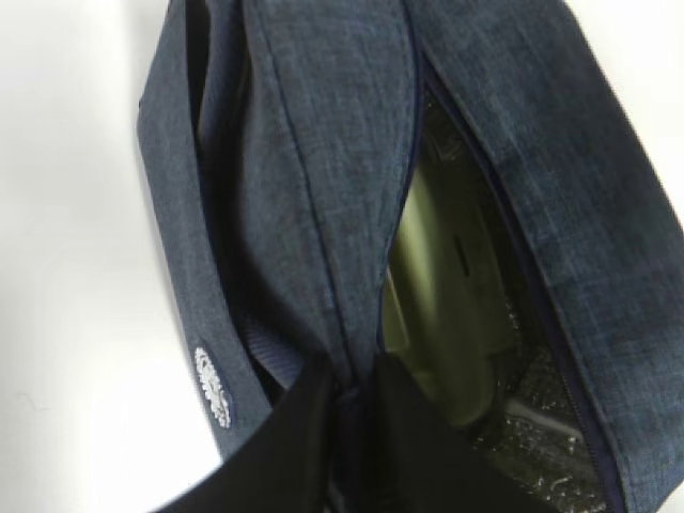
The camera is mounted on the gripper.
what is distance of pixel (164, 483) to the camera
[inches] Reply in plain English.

The z-distance from the camera to pixel (164, 483) is 11.0in.

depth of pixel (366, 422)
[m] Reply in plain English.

The estimated depth of pixel (366, 422) from the camera is 0.106m.

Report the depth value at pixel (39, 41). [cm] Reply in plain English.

From the lens, pixel (39, 41) is about 30.1cm away.

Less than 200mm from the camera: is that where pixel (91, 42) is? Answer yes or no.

no

